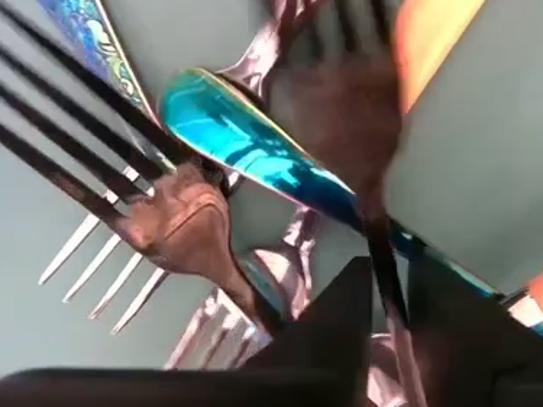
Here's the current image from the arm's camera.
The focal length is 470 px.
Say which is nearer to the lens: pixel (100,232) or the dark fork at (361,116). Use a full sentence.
Looking at pixel (100,232) and the dark fork at (361,116), the camera sits closer to the dark fork at (361,116).
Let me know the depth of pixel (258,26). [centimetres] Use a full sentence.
The camera sees pixel (258,26) at a depth of 10.8 cm.
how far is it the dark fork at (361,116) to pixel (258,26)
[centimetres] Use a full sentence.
The straight-line distance between the dark fork at (361,116) and pixel (258,26) is 3.4 cm.
